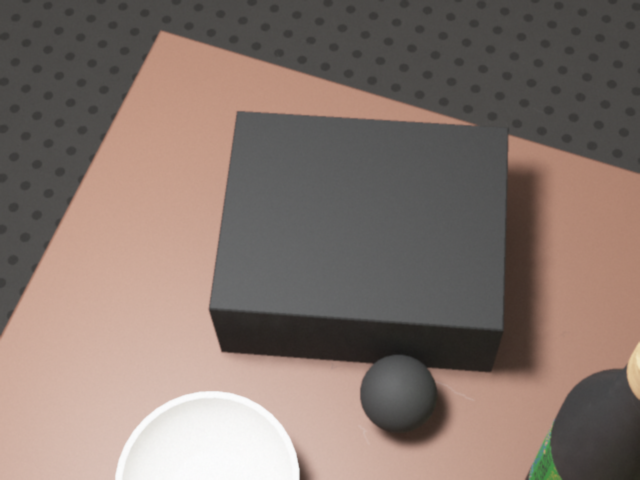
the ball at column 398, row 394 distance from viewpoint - 62.9cm
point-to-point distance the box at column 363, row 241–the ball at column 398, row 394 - 8.5cm
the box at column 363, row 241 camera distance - 64.1cm
